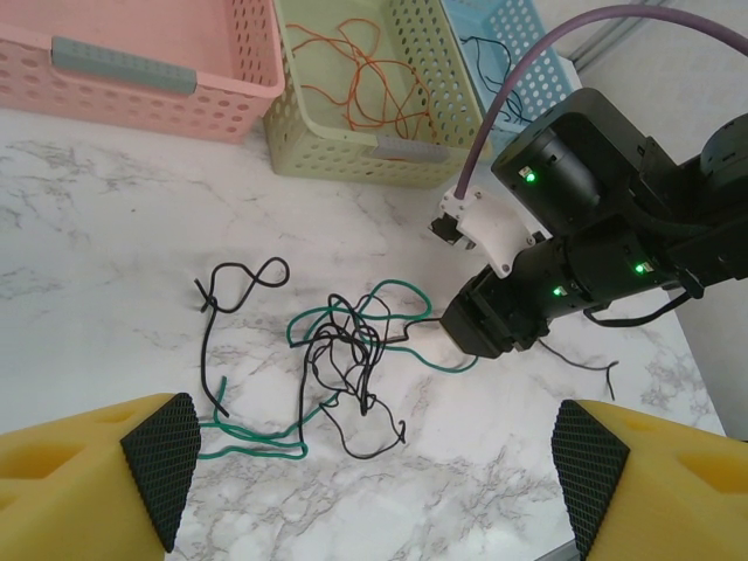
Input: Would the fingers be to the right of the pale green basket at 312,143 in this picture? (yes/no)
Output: yes
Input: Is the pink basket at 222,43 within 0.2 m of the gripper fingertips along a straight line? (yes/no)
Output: no
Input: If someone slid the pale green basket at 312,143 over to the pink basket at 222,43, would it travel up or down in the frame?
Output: up
